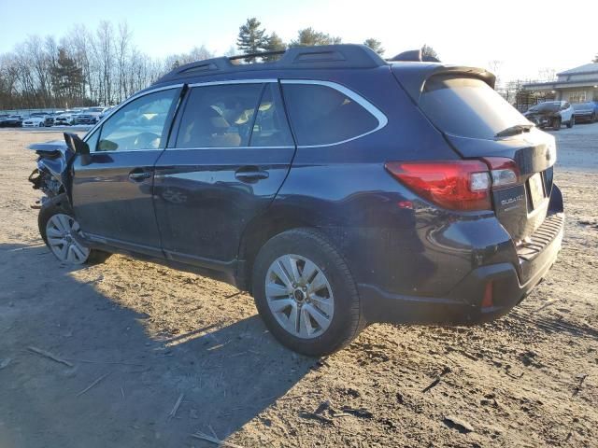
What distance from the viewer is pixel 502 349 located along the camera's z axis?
3303mm

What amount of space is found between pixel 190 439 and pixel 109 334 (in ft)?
4.82

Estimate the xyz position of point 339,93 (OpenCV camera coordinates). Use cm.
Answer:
(26, -82, 306)

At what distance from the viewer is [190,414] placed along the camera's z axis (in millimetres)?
2715

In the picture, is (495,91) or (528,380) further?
(495,91)

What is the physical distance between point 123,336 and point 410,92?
8.72 ft

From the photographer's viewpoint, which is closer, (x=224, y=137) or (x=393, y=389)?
(x=393, y=389)

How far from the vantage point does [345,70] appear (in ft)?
10.2

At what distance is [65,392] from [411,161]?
2.45m

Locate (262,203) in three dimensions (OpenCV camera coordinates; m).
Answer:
(-0.24, -0.14, 3.22)

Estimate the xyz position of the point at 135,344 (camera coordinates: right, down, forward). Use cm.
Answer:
(-117, 87, 351)

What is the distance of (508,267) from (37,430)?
2.68 metres

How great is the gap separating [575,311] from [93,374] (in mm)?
3565

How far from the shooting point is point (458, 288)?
2639 millimetres

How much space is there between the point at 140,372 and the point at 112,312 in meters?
1.08

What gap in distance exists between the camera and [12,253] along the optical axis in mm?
5707

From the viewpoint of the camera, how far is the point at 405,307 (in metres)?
2.79

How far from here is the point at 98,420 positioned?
8.79 ft

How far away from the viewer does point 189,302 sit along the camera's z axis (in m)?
4.21

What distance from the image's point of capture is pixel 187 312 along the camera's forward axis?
4012 millimetres

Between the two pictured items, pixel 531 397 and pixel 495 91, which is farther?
pixel 495 91
